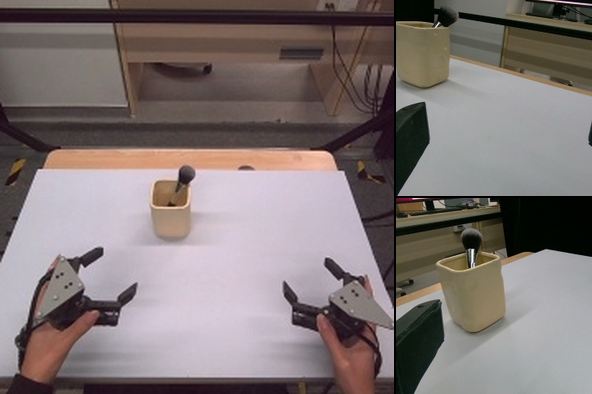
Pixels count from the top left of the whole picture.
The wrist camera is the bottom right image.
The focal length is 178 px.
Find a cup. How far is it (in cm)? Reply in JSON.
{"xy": [472, 291], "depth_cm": 24.8}
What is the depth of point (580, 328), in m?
0.279
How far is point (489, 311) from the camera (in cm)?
28.7
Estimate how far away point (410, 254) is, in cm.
132.4
